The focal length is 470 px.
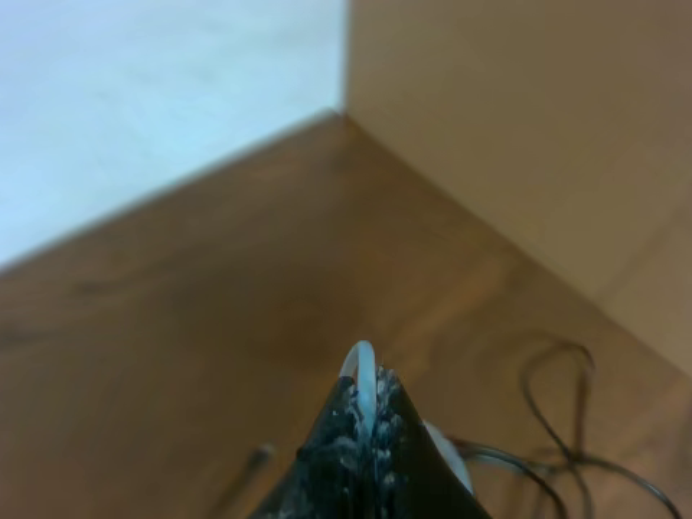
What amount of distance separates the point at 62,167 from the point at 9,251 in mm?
106

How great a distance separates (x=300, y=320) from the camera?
0.465m

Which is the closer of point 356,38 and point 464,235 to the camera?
point 464,235

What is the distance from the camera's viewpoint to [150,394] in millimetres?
413

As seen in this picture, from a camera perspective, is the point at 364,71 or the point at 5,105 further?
the point at 364,71

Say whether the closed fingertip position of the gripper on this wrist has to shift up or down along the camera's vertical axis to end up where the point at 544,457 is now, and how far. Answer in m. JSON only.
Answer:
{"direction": "down", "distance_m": 0.132}

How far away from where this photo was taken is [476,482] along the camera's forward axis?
1.233 feet

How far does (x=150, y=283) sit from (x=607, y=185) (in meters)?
0.455

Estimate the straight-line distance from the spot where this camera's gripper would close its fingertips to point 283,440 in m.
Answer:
0.324

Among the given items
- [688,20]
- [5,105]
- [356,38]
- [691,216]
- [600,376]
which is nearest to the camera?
[688,20]

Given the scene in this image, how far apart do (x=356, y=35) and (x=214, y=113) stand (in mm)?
206

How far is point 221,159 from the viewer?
0.595m

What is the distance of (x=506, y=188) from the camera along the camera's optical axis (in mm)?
509

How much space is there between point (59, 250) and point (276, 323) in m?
0.256

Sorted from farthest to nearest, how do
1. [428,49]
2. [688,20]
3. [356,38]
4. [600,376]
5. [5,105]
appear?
[356,38] → [428,49] → [600,376] → [5,105] → [688,20]

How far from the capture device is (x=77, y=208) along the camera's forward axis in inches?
19.82

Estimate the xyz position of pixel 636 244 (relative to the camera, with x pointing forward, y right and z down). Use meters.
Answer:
(0.423, 0.269, -0.014)

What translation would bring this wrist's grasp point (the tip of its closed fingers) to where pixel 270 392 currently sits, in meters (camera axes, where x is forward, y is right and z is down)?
(0.324, -0.069, 0.084)

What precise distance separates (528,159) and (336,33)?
0.296 metres

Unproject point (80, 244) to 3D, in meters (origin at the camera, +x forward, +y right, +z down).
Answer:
(0.514, -0.290, -0.017)

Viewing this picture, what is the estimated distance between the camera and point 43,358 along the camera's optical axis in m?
0.431

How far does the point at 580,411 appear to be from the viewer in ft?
1.360

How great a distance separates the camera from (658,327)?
44.4cm

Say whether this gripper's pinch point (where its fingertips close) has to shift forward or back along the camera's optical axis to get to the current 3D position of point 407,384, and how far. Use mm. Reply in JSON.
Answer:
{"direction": "forward", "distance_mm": 332}

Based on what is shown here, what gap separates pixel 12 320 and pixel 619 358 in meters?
0.589

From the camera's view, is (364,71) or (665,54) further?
(364,71)

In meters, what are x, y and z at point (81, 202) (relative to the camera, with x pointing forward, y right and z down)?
(0.501, -0.281, -0.061)
